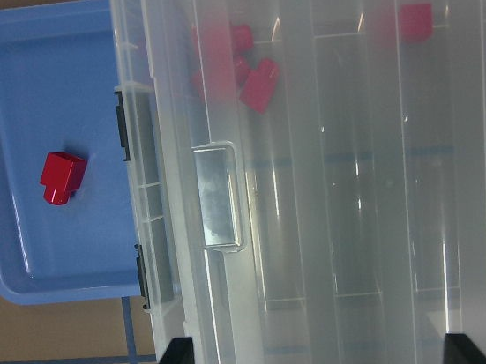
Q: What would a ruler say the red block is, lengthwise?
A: close to 6.2 cm
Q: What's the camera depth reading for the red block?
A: I'd say 46.3 cm.
